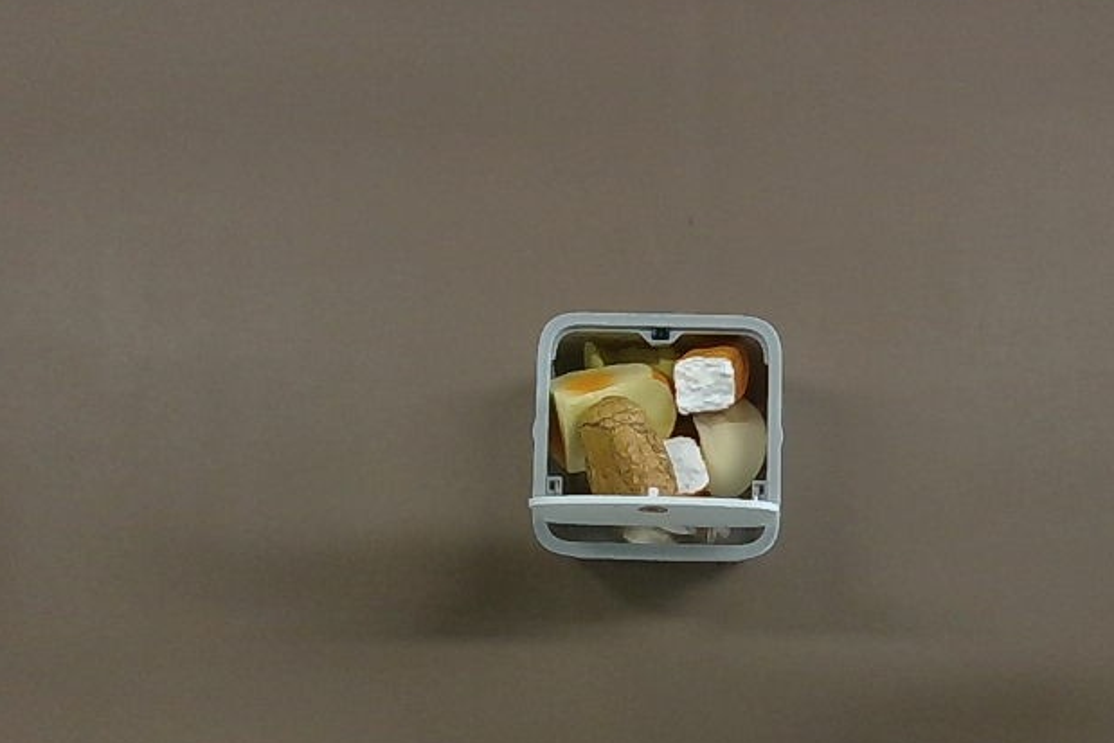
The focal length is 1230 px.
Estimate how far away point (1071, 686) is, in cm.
86.2
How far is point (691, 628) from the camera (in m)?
0.863
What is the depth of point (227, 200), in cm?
89.6
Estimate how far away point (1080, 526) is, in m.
0.881
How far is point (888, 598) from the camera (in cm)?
86.5
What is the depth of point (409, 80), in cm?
92.1
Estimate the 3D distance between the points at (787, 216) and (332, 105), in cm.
34.6
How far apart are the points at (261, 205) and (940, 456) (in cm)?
52.4
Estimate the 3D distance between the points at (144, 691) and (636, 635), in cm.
34.0
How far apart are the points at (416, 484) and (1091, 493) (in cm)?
48.2
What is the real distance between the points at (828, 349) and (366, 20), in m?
0.425
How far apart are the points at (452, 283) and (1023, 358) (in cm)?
41.8
